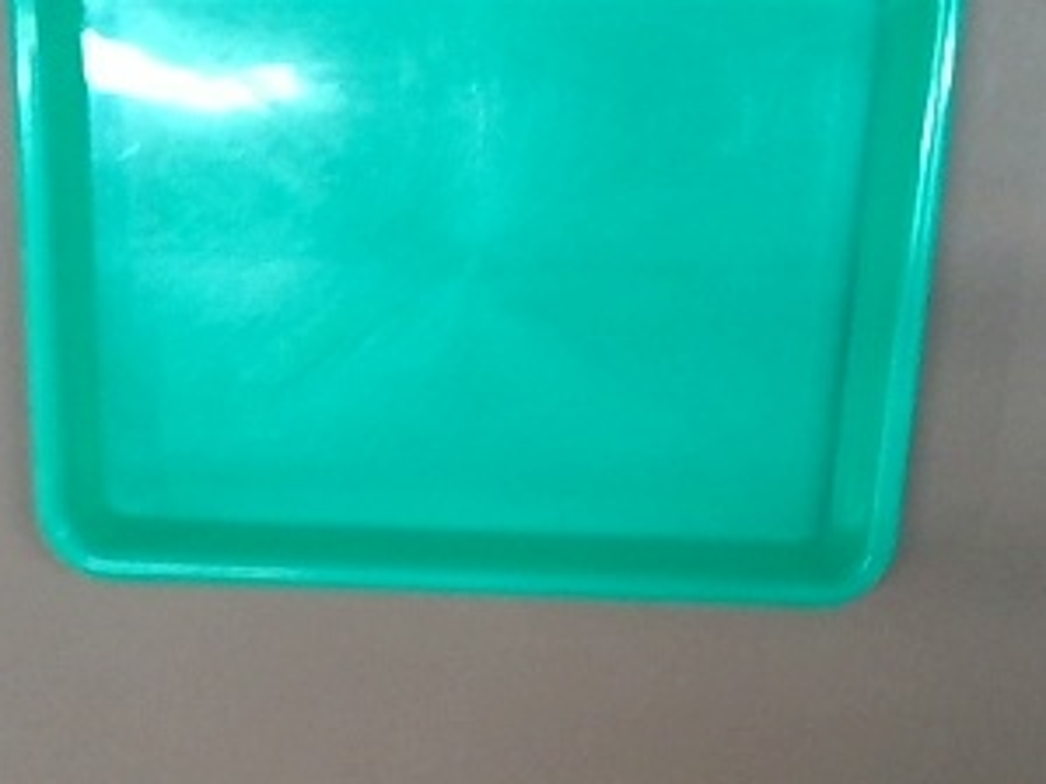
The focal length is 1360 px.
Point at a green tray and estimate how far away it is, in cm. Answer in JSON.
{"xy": [474, 236], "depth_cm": 52.2}
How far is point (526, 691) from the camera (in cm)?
57.7
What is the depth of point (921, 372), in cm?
53.5
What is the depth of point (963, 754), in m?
0.582
